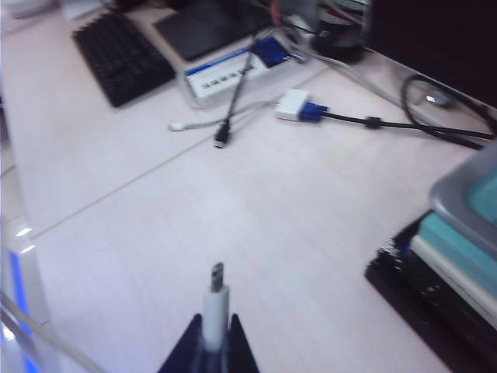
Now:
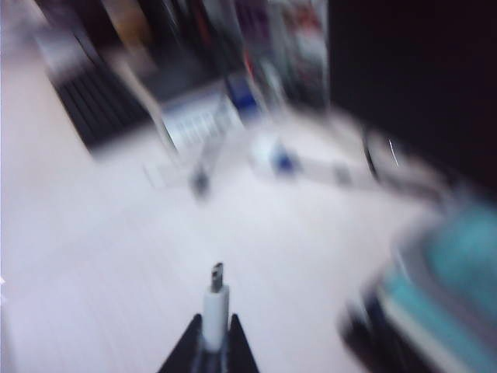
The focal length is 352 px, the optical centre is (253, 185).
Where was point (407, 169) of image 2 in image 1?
[443, 115]
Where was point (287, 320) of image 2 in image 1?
[314, 267]
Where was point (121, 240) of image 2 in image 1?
[145, 191]
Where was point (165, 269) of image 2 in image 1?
[190, 218]
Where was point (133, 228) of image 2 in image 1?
[157, 178]
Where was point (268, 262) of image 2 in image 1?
[294, 211]
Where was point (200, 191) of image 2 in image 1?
[223, 143]
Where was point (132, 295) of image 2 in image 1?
[159, 243]
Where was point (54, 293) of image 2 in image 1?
[83, 241]
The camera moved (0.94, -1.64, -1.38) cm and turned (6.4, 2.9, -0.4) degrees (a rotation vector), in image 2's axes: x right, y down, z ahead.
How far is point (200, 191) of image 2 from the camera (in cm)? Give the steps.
In image 1: (223, 143)
Lens distortion: small
With the camera's turn undone = (223, 143) rotated by (-6.4, -2.9, 0.4) degrees = (205, 182)
Disparity in y = 182 - 191 = -9 px, too small to triangulate
Depth: about 57.1 cm
